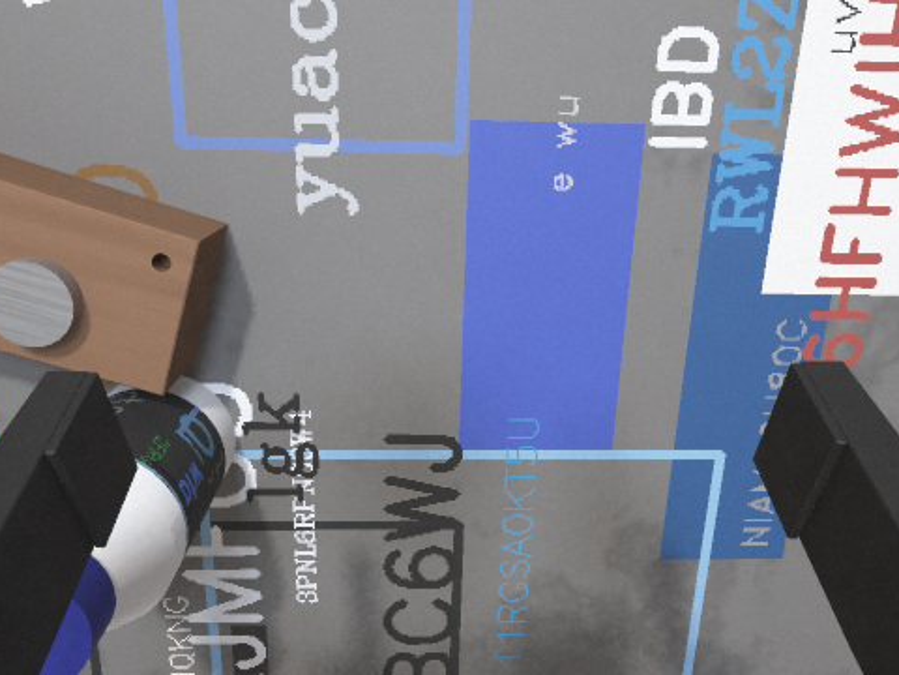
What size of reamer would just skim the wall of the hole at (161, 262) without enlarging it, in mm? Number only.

5

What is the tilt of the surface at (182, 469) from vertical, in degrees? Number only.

0

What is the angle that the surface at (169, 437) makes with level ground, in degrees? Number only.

90

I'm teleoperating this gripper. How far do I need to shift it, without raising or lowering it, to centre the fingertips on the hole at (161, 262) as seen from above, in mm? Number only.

71

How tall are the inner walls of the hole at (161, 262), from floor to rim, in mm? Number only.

8

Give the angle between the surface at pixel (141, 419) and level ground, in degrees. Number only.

90

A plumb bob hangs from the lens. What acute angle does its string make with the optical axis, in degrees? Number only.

18

